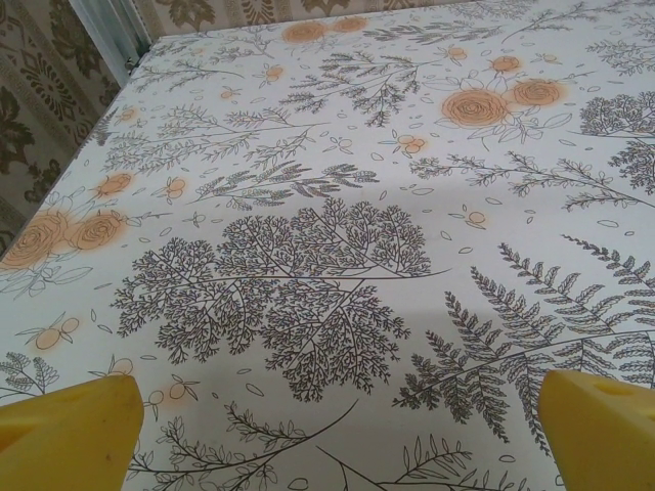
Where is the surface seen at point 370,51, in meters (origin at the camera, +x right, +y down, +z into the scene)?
(0.032, -0.154, 0.314)

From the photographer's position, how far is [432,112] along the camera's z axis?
25.6 cm

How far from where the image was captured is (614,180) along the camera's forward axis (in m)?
0.201

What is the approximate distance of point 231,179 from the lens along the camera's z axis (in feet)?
0.796

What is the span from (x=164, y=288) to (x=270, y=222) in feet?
0.209

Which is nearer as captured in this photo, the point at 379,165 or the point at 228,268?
the point at 228,268

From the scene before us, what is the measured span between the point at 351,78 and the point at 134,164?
0.542 ft

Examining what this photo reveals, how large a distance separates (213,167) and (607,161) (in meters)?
0.226

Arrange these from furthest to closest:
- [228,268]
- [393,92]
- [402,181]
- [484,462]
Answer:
[393,92], [402,181], [228,268], [484,462]

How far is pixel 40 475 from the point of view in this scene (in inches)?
2.51

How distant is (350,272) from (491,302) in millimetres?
64

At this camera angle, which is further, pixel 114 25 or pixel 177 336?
pixel 114 25

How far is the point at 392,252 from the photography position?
19.3 centimetres

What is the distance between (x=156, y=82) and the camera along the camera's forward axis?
33.4 centimetres

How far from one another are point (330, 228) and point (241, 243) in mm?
48

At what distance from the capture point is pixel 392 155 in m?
0.235

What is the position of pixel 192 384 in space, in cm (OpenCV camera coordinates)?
(-5.8, 5.8, 16.6)

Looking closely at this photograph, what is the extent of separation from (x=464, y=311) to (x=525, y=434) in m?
0.051

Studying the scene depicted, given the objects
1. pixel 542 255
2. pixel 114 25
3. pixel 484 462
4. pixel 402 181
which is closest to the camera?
pixel 484 462

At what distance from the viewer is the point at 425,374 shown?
155 millimetres

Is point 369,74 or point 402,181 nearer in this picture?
point 402,181

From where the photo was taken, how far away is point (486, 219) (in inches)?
7.77

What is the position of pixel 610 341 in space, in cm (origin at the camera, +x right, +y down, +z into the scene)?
(10.9, 3.7, 15.3)
